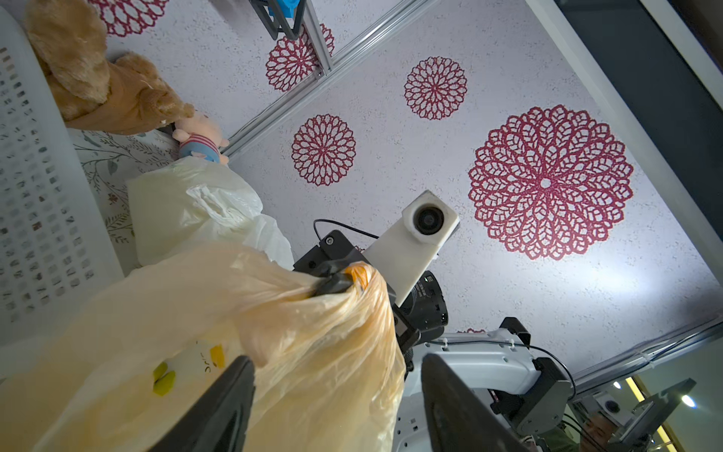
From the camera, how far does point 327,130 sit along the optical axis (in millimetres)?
795

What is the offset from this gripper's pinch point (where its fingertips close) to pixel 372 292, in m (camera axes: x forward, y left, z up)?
(0.034, -0.014, 0.017)

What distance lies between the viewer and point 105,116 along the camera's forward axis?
1.176 feet

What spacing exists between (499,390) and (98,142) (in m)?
0.673

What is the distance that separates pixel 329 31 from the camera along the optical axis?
655 millimetres

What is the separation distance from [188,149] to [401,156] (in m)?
0.553

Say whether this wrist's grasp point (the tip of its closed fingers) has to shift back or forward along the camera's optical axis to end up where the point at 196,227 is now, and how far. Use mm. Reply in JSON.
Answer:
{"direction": "forward", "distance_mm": 270}

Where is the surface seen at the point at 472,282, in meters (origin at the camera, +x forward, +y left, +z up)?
(0.720, -0.366, -0.157)

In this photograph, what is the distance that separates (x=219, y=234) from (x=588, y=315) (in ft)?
2.992

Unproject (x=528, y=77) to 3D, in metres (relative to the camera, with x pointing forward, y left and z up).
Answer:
(0.695, -0.510, 0.377)

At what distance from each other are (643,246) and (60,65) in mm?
1169

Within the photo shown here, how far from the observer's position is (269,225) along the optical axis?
435 millimetres

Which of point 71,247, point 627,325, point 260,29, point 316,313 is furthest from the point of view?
point 627,325

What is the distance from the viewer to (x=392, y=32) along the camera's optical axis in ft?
2.440

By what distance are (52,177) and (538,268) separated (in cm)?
93.8

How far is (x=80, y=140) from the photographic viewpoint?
1.223 ft

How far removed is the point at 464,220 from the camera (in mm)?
723

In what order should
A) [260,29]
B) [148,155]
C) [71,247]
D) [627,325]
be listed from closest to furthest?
[71,247] < [148,155] < [260,29] < [627,325]

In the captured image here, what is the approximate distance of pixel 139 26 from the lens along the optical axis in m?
0.419

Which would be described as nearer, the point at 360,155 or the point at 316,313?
the point at 316,313

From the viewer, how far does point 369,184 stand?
773 mm

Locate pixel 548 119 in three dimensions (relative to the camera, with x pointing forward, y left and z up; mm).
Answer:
(686, -557, 267)

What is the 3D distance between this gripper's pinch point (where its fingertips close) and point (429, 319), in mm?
182

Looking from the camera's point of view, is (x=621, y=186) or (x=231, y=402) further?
(x=621, y=186)

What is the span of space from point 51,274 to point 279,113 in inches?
27.04

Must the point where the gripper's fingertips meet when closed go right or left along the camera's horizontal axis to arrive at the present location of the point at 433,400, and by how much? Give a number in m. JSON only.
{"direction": "right", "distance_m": 0.033}
